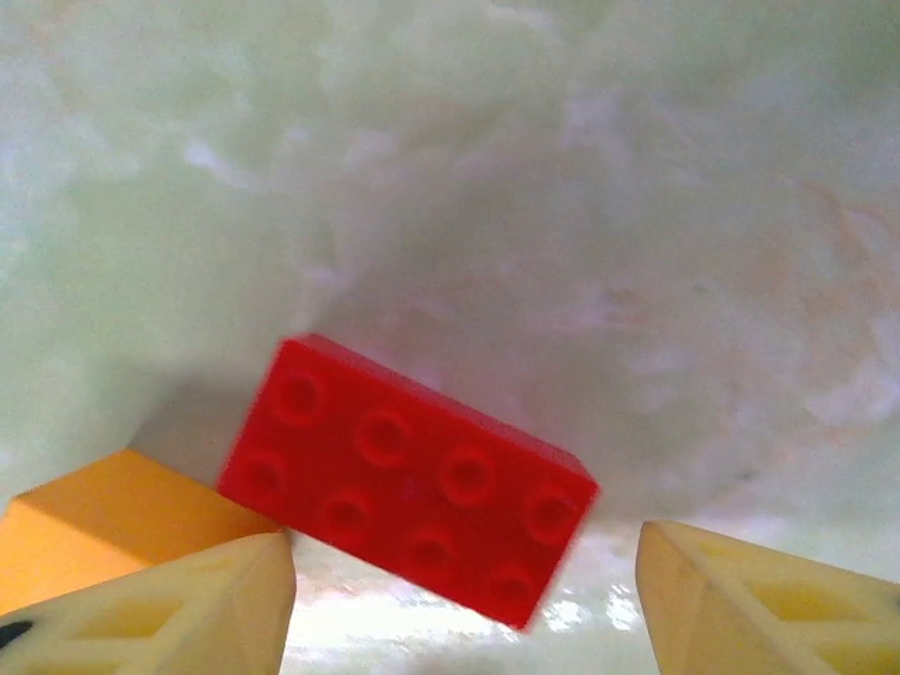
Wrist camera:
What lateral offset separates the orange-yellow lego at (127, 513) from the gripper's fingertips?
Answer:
Left by 0.061 meters
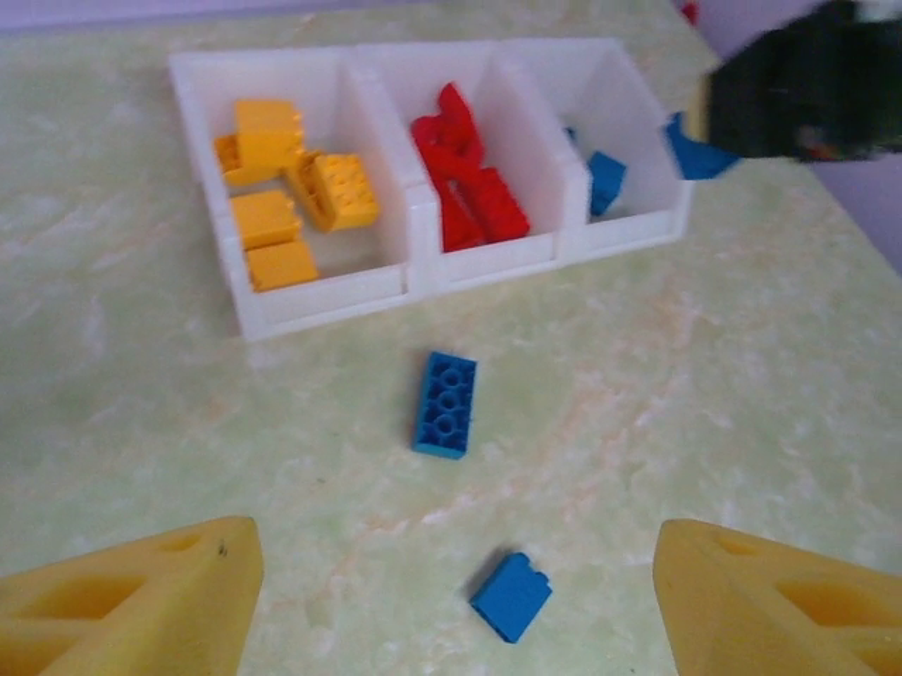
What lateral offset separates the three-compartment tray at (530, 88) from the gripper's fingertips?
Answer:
Right by 0.052 meters
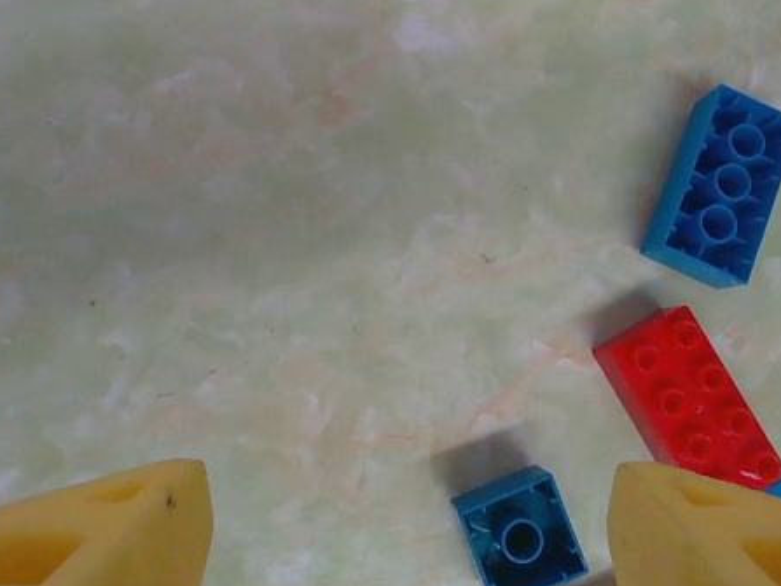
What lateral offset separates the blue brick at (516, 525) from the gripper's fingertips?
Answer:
Right by 0.034 meters
